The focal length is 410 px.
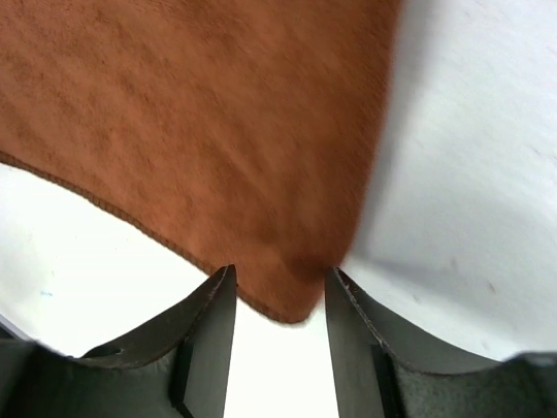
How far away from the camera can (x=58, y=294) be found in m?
0.309

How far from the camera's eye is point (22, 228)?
294 mm

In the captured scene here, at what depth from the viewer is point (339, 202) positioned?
15.4 cm

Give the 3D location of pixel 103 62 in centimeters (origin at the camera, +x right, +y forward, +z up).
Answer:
(-7.3, 17.3, 6.1)

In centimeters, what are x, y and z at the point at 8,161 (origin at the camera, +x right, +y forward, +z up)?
(-16.4, 24.8, 2.9)

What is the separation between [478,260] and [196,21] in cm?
12.8

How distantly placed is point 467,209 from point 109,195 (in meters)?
0.173

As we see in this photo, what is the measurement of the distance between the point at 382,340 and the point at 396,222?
7.9 centimetres

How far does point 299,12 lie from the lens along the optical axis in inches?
4.96

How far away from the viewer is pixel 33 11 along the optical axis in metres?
0.175

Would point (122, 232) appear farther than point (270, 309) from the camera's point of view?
Yes

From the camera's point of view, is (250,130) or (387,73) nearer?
(387,73)

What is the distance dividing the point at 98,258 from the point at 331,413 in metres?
0.171

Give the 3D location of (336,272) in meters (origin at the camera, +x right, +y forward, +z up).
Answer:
(0.019, 0.133, -0.021)

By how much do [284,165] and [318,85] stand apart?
0.108 ft

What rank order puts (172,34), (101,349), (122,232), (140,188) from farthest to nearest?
1. (122,232)
2. (140,188)
3. (172,34)
4. (101,349)

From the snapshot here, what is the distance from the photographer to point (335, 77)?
133 mm

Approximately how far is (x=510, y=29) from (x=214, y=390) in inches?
4.97

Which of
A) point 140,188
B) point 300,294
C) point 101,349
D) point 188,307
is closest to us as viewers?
point 101,349

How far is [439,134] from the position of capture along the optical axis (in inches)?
5.20

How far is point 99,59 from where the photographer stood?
0.173 m

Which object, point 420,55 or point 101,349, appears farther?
point 420,55

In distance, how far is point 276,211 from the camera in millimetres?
165
